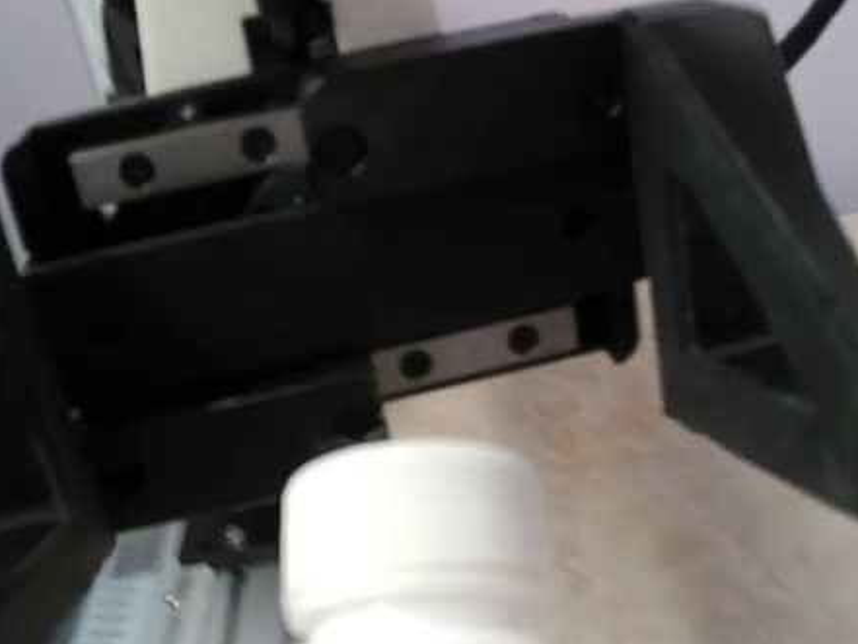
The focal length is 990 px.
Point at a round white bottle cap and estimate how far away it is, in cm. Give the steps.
Location: (423, 518)
Edges: (281, 546), (544, 513)
Apparent span = √((544 - 281)² + (546 - 513)²) = 265 px
Actual span ≈ 2.4 cm
Distance from the camera = focal length · actual span / apparent span = 990 · 2.4 / 265 = 9.0 cm
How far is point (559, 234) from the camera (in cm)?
16.1
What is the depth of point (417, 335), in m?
0.165
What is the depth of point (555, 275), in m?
0.164
